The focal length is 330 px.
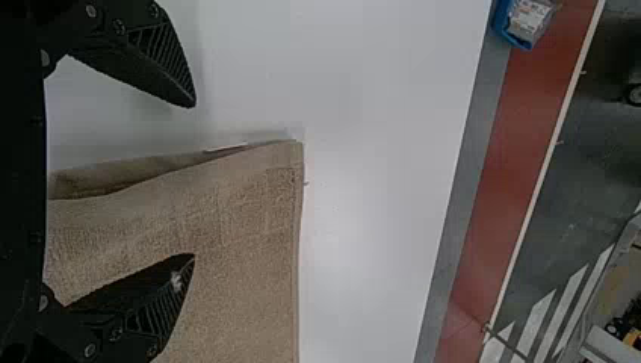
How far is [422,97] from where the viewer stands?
0.30 meters

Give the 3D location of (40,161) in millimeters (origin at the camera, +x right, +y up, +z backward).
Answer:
(-85, 6, -98)

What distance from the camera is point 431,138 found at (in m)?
0.33

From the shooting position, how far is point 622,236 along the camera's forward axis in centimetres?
488.0

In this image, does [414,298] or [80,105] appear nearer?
[80,105]

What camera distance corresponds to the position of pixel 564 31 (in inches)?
77.44

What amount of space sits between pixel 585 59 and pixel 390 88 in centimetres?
278.5

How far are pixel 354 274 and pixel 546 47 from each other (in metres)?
2.23

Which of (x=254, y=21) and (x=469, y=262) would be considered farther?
(x=469, y=262)

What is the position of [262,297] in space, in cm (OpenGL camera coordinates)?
(-5.0, -10.1, -28.2)

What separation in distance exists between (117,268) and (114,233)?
25 mm

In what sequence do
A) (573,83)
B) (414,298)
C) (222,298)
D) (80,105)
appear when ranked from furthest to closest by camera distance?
(573,83) → (414,298) → (222,298) → (80,105)

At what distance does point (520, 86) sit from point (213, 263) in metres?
2.20

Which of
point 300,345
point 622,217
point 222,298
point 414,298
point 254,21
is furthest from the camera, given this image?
point 622,217

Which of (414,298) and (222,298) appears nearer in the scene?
(222,298)

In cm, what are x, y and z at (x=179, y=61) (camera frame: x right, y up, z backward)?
(-6.7, 5.7, -15.5)

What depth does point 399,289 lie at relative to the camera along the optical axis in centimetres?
40.3

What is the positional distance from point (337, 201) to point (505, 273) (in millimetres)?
3178

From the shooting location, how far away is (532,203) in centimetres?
265.0

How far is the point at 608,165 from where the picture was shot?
133.99 inches

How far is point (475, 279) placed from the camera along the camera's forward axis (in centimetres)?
259.0

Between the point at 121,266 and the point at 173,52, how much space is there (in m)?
0.14

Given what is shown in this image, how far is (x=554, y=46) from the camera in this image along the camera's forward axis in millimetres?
1964
